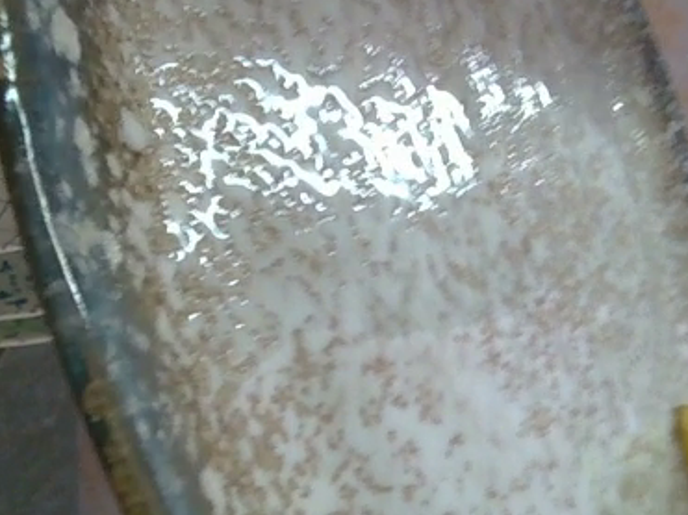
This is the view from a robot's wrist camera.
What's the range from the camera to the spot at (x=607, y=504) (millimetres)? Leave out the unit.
161
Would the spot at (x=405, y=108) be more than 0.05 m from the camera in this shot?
Yes
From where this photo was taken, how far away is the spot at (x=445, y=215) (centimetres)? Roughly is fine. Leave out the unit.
14
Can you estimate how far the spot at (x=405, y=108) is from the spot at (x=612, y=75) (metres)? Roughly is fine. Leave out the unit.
0.12
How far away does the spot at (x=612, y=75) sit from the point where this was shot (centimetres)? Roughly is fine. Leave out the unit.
22
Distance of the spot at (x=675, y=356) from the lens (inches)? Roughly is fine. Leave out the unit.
9
